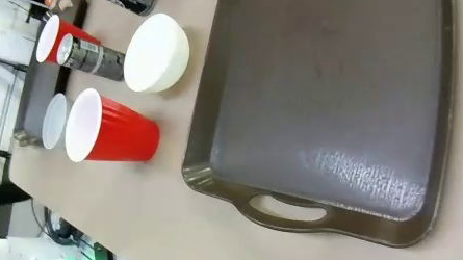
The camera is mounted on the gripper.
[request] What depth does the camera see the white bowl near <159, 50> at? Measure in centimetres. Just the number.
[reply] 49.8
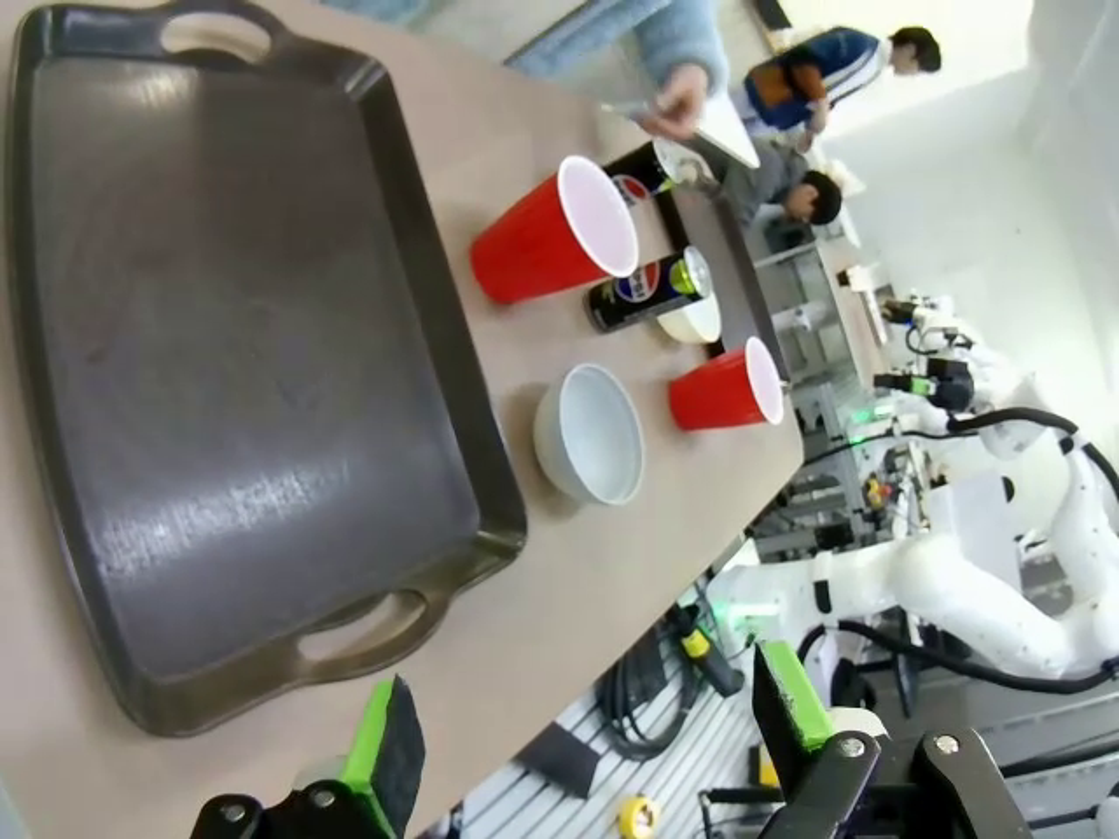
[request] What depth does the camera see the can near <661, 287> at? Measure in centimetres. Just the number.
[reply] 55.6
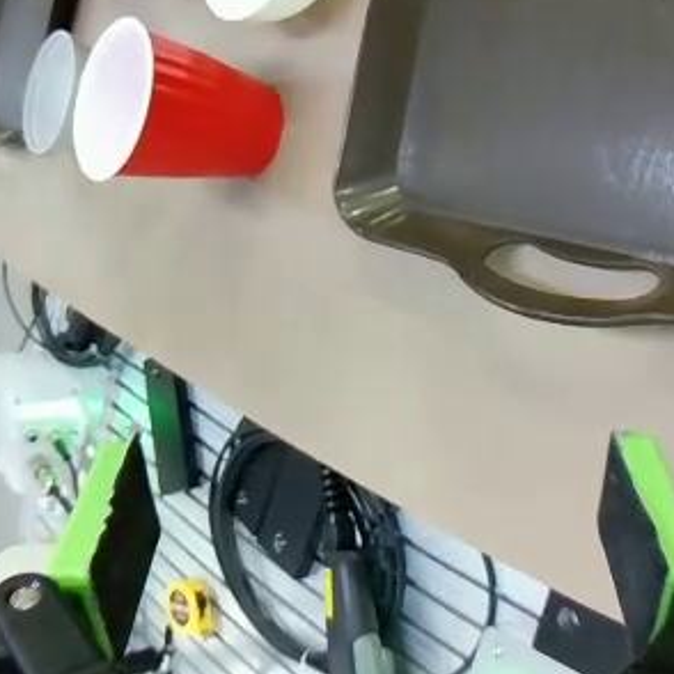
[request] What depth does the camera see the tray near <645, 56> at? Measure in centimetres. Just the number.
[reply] 34.1
